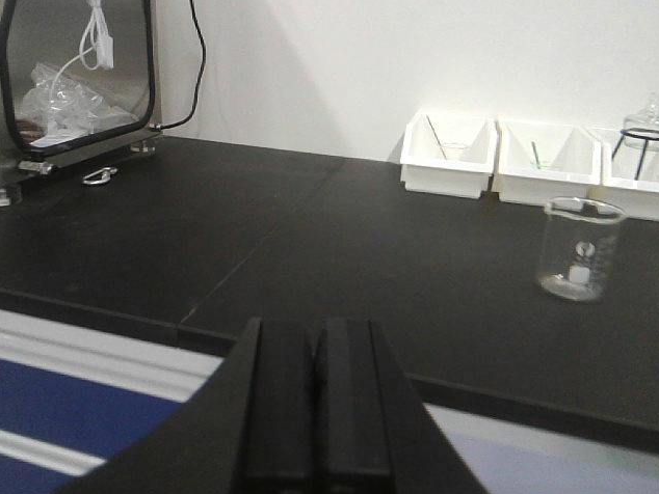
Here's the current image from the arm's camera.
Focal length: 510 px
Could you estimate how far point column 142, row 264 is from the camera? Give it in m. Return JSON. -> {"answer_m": 0.599}
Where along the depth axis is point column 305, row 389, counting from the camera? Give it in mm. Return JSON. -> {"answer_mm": 96}
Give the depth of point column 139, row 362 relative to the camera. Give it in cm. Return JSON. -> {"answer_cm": 50.2}
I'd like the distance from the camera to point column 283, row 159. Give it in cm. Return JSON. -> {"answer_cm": 108.9}
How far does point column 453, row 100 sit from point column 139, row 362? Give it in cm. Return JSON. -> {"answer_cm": 82.2}
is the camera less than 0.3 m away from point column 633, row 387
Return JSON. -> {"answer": false}
